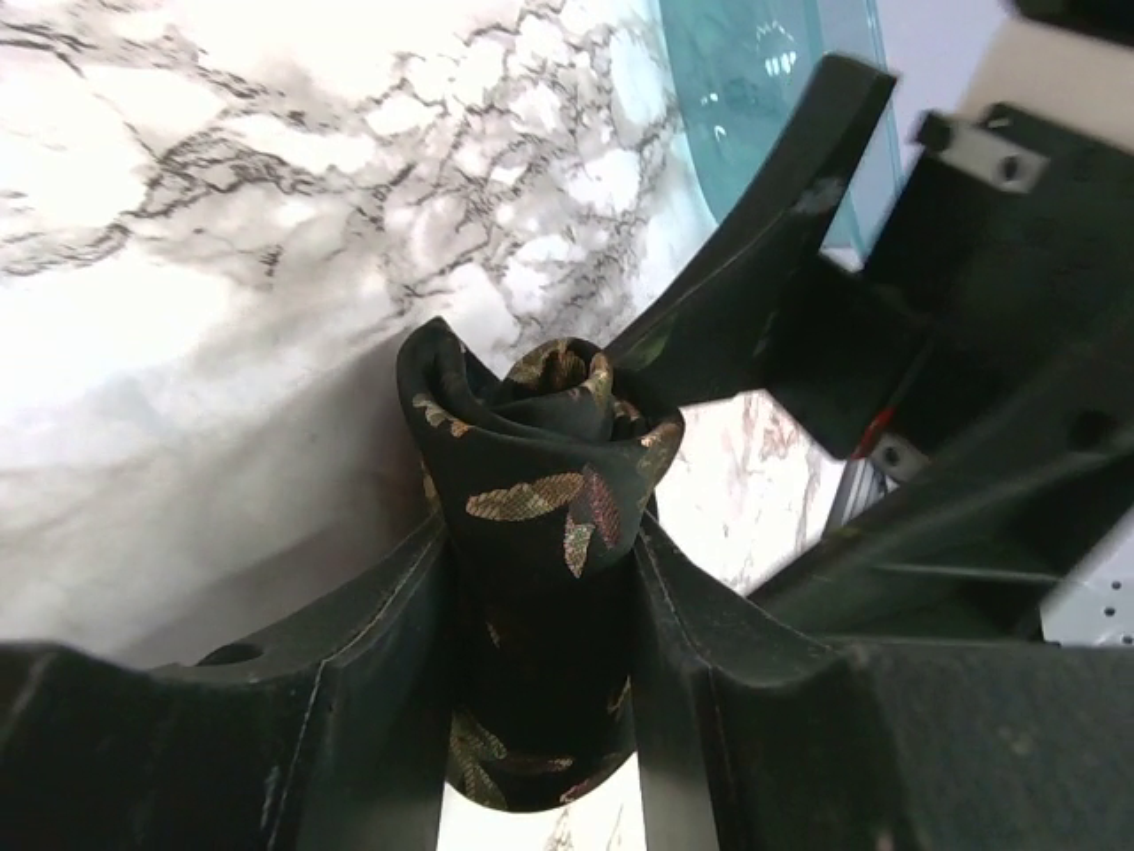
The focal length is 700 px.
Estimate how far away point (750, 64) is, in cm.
32.4
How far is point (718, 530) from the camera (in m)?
0.358
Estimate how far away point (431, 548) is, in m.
0.115
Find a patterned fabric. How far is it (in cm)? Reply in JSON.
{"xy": [544, 460], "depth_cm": 10.3}
